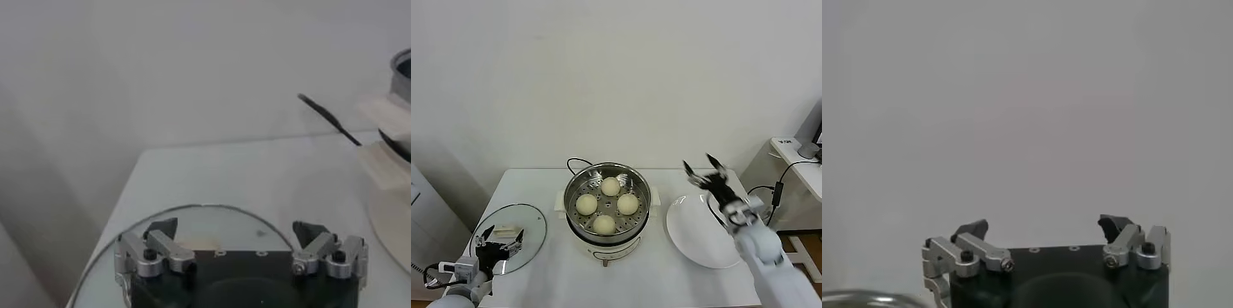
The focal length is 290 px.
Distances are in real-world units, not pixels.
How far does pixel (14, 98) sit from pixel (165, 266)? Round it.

Roughly 59 centimeters in a straight line.

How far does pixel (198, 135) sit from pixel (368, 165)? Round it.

Roughly 38 centimeters in a straight line.

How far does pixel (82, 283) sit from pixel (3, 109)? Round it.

Roughly 43 centimeters in a straight line.

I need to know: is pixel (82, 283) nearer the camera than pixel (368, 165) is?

no

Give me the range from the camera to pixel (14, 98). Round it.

Its depth is about 59 centimeters.

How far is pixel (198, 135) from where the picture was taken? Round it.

Somewhere near 62 centimeters.

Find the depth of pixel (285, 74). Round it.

55 centimeters, roughly.

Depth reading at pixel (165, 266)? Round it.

Around 16 centimeters.

